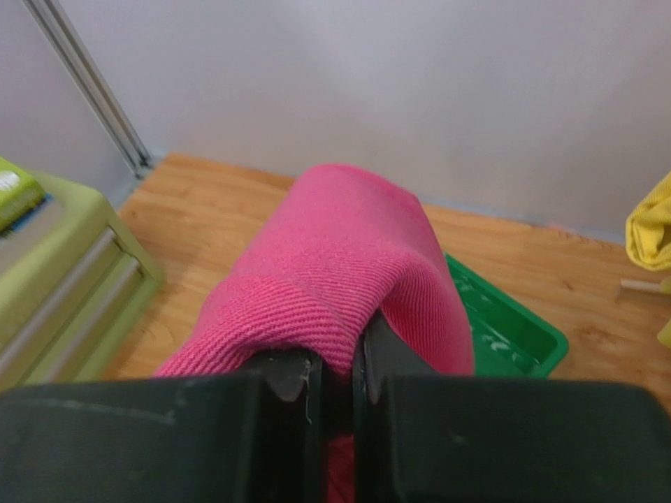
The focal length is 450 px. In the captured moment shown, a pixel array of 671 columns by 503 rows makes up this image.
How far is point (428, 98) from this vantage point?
0.554 metres

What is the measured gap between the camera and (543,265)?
595mm

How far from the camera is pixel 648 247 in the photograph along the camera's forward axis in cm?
29.6

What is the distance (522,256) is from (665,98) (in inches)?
9.58

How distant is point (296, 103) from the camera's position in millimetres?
639

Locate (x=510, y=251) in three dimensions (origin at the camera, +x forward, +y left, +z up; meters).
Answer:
(0.617, -0.243, 0.001)

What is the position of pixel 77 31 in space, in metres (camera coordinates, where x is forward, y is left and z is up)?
(0.683, 0.390, 0.334)

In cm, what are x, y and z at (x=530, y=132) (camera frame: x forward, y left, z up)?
(53.7, -23.6, 14.4)

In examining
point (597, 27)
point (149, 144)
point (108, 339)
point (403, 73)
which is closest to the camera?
point (597, 27)

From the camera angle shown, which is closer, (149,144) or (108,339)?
(108,339)

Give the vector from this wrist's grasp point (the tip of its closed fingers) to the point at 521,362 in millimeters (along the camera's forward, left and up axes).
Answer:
(364, -212, -111)

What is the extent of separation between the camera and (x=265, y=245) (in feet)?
0.397

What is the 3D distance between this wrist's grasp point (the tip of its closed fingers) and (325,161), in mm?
583

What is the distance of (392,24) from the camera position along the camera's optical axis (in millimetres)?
497

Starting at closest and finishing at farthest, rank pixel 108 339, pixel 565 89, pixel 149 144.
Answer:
pixel 565 89 → pixel 108 339 → pixel 149 144

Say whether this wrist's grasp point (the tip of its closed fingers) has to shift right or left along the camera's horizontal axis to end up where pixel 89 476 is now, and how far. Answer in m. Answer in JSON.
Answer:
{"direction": "left", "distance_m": 0.019}

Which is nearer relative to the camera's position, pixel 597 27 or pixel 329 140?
pixel 597 27

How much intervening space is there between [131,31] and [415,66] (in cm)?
41.5

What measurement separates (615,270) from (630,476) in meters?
0.647

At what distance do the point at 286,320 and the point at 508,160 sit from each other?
558 millimetres

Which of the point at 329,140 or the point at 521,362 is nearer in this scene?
the point at 521,362

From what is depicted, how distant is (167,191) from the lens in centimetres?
79.0

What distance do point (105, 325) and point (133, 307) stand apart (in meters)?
0.047

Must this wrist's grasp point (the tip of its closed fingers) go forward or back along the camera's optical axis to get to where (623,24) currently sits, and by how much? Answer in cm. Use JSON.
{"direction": "forward", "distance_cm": 26.3}

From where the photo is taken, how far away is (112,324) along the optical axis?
0.598 meters

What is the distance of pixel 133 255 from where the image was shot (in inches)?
23.63

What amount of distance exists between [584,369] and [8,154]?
0.827 metres
